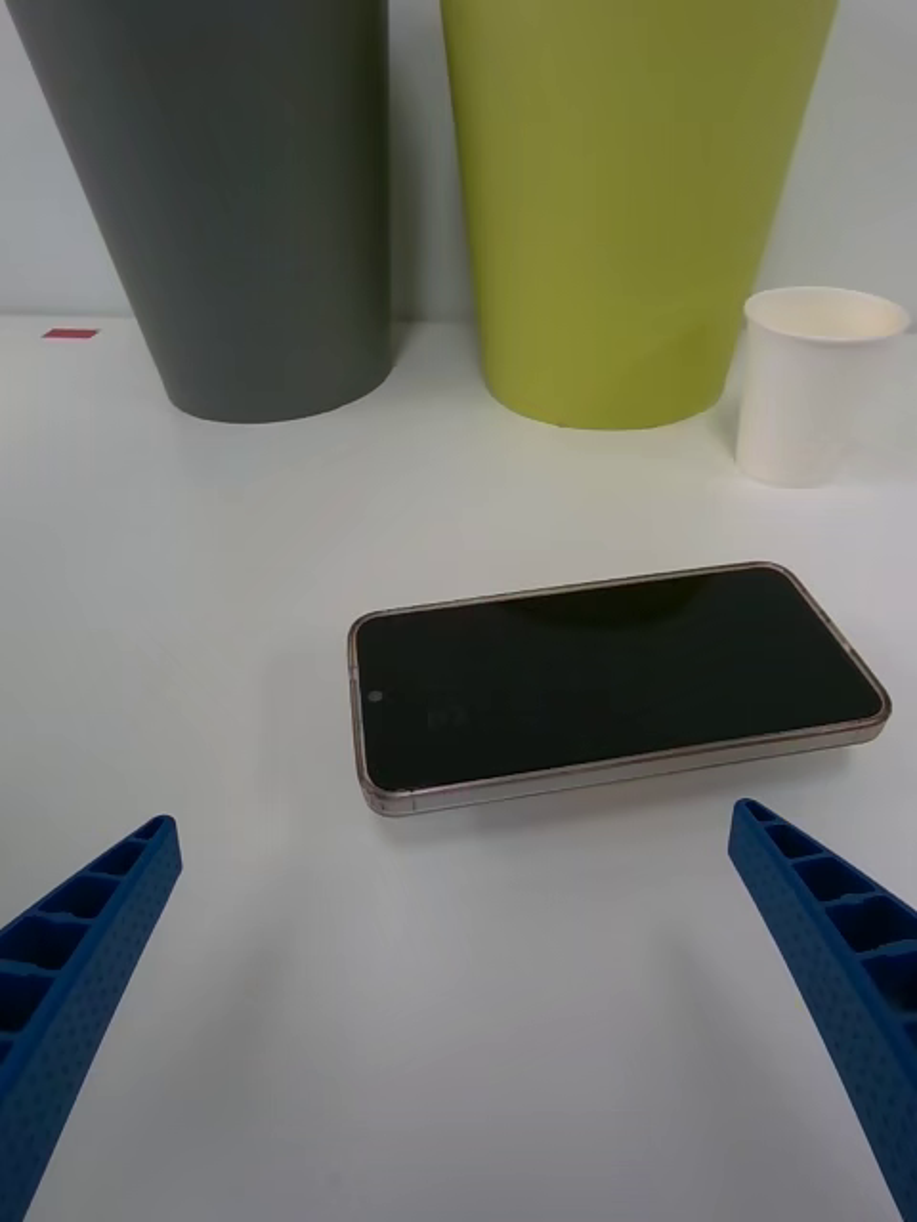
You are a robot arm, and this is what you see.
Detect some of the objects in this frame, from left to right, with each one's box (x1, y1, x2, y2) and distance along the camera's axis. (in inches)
dark gray bin: [8, 0, 392, 422]; 14.4 in
black smartphone: [350, 563, 890, 815]; 9.2 in
green bin: [441, 0, 837, 428]; 13.5 in
white paper cup: [737, 288, 911, 487]; 13.0 in

